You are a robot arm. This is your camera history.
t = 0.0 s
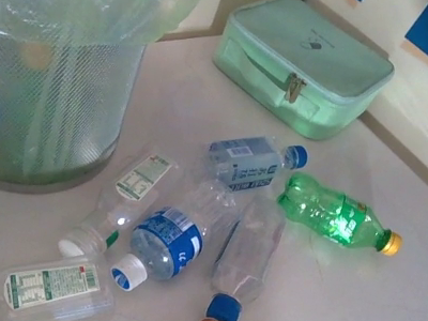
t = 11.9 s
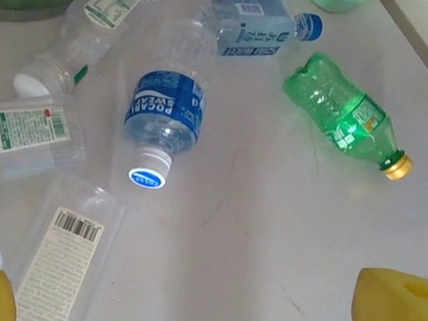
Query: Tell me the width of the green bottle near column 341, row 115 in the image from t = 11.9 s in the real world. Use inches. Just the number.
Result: 2.3
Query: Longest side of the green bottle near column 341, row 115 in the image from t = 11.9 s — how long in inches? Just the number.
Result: 6.3
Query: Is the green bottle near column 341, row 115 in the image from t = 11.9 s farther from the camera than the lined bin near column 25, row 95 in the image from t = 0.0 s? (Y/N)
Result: Y
